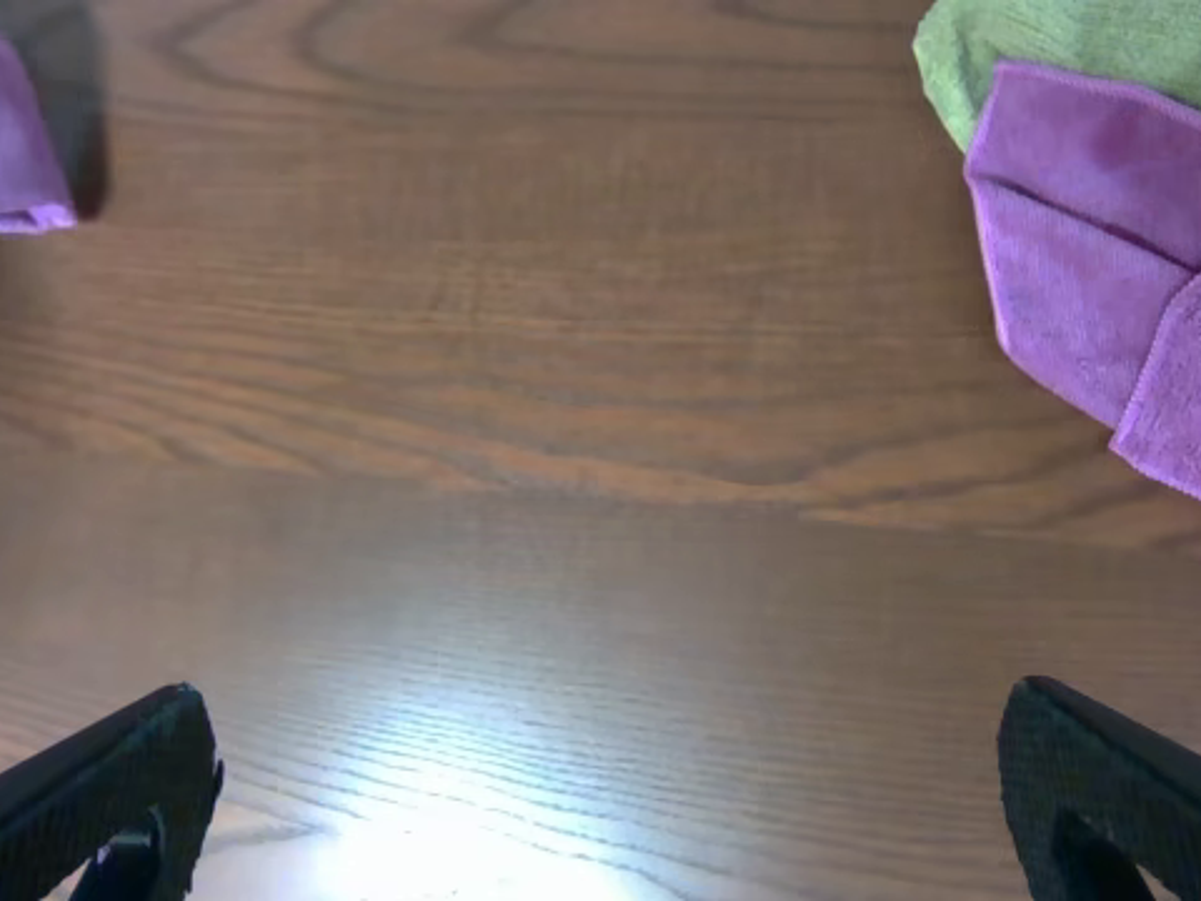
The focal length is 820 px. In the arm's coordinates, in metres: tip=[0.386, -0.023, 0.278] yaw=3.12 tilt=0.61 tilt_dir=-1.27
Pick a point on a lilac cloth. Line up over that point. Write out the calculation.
Lilac cloth: pixel (1189, 234)
Where the gripper would land: (729, 611)
Gap right in the picture ≈ 0.189 m
Gap up in the picture ≈ 0.155 m
Picture right, in the arm's axes = (cos(yaw), sin(yaw)) = (cos(3.12), sin(3.12)) = (-1.000, 0.022)
Picture up, in the arm's axes = (-sin(yaw), cos(yaw)) = (-0.022, -1.000)
Move = gap right * picture right + gap up * picture up = 0.189 * (-1.000, 0.022) + 0.155 * (-0.022, -1.000) = (-0.192, -0.151) m
Goal = tip + move = (0.386, -0.023) + (-0.192, -0.151) = (0.194, -0.174) m
Distance to move = sqrt((-0.192)^2 + (-0.151)^2) = 0.244 m
Lined up before the move (within 0.02 m)? 0.244 >= 0.02, so no
